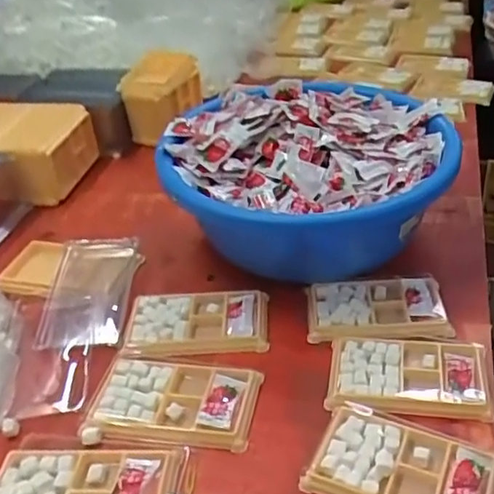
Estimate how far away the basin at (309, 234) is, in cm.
66.0
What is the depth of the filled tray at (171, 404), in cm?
49.9
